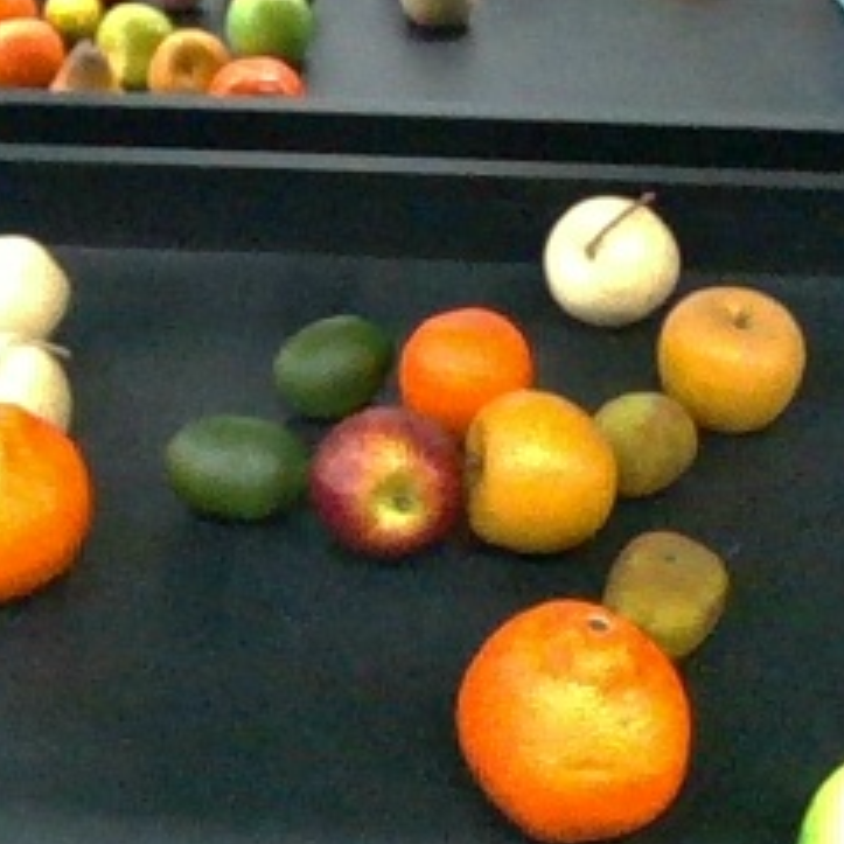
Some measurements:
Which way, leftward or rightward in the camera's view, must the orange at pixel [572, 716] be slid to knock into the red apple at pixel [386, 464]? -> leftward
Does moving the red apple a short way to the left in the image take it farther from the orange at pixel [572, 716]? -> yes
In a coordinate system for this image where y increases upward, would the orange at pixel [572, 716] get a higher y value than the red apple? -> no
